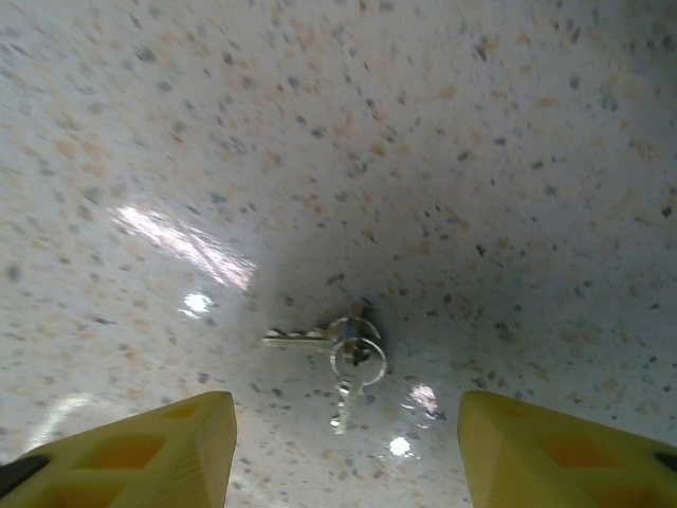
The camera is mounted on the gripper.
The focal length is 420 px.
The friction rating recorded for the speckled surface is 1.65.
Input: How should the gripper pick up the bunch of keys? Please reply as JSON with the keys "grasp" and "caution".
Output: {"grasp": "Close the fingers gently around the rings or a key, keeping low to the surface", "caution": "The keys can swing or slip, so lift slowly"}
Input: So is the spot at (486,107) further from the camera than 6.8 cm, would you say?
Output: yes
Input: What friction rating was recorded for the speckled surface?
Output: The recorded friction rating for the speckled surface is 1.65.
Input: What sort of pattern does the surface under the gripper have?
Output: It is covered in scattered, irregular speckles, like terrazzo.
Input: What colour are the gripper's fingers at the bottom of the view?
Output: Yellow with orange patches
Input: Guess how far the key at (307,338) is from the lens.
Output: roughly 10.8 cm
